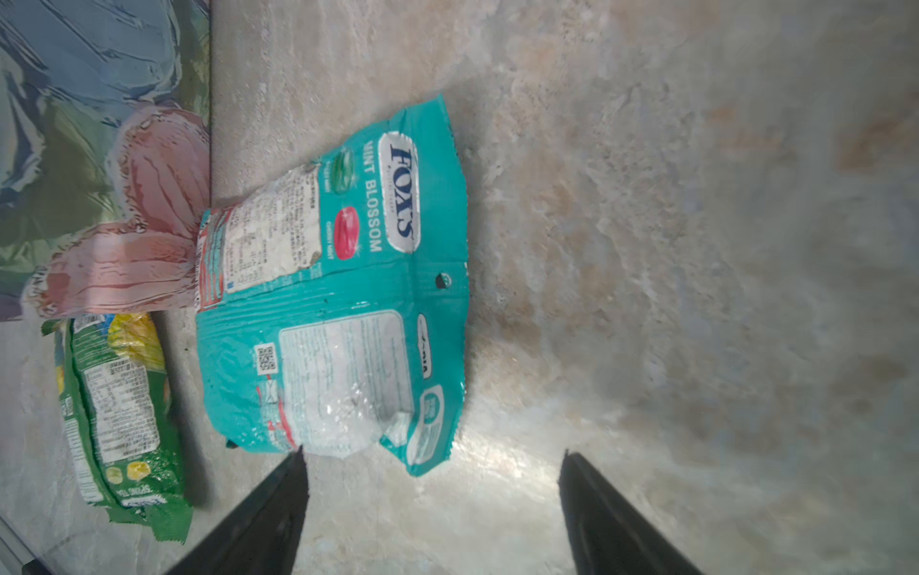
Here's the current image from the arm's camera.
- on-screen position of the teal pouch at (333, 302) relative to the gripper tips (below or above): above
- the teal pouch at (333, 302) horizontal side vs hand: left
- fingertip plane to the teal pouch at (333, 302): 0.04 meters
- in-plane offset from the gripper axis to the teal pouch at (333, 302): left 0.04 meters, up 0.03 meters
